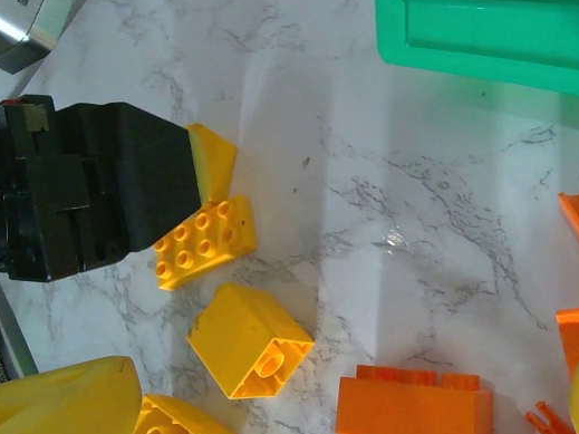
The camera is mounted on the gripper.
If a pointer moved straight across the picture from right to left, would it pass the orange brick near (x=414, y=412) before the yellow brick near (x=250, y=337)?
Yes
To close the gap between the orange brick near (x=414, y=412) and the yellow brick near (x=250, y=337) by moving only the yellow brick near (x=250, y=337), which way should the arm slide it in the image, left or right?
Right
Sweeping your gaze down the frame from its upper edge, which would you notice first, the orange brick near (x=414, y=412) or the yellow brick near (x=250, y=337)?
The yellow brick
